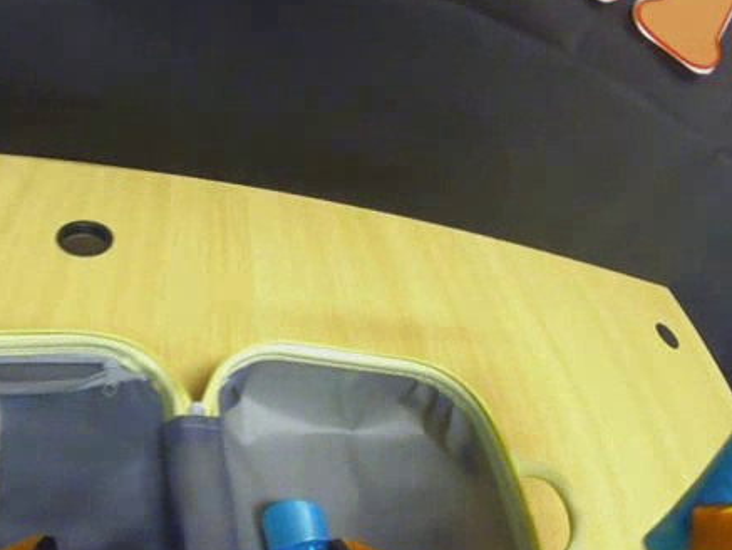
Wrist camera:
[INFO] shallower of pixel (x=459, y=104) and pixel (x=292, y=461): Pixel (x=292, y=461).
[INFO] pixel (x=243, y=337) distance from viewpoint: 47cm.
[INFO] est. distance pixel (x=572, y=106) to pixel (x=243, y=337): 49cm.
[INFO] greater camera distance (pixel (x=572, y=106), pixel (x=439, y=42)): Pixel (x=572, y=106).
[INFO] distance from camera to pixel (x=642, y=287): 98cm.
[INFO] pixel (x=268, y=327) observed depth: 50cm.
